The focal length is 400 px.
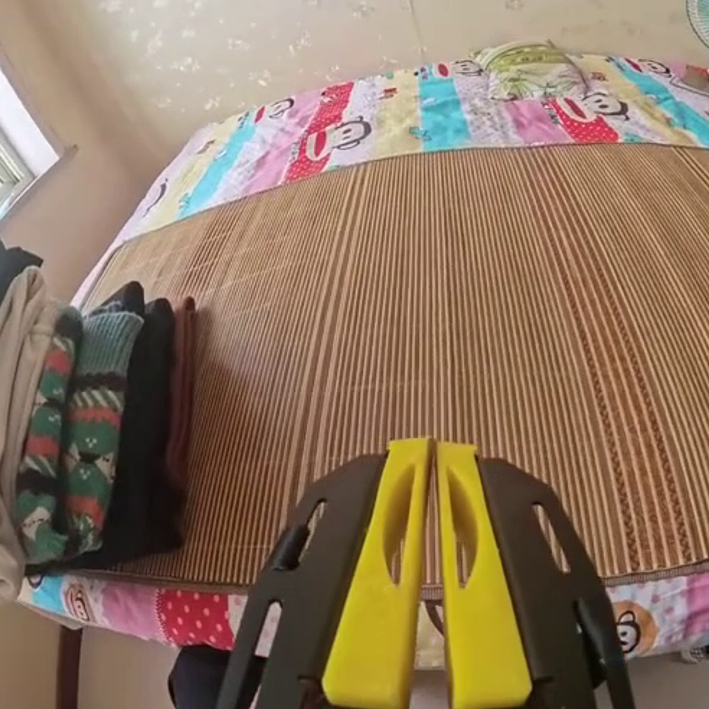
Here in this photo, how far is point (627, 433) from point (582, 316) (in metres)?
0.20

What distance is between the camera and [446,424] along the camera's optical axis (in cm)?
50.3

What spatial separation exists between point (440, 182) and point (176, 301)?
25.32 inches

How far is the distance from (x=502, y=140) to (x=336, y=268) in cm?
62.0

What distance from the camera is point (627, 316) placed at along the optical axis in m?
0.52

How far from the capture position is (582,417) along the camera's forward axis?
0.45 meters

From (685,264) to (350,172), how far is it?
2.623ft

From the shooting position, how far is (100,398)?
1.706ft

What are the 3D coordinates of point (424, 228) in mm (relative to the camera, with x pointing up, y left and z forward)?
(249, -127, 779)

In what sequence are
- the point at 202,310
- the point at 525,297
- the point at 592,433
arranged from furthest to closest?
1. the point at 202,310
2. the point at 525,297
3. the point at 592,433

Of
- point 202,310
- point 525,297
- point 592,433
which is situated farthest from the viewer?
point 202,310

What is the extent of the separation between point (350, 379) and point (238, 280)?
41.9cm

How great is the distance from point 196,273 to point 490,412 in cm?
78.1

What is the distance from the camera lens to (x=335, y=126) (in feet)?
4.37

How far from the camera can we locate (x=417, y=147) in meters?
1.04

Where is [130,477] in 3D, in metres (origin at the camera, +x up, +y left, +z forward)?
(-0.152, 0.320, 0.514)

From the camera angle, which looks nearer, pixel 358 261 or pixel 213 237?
pixel 358 261

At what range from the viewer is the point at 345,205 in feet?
3.02

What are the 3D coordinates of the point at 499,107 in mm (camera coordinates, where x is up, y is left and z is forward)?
(817, -410, 1149)

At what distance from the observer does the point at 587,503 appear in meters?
0.38

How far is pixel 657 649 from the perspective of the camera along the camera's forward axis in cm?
27.9

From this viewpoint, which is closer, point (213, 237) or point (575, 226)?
point (575, 226)
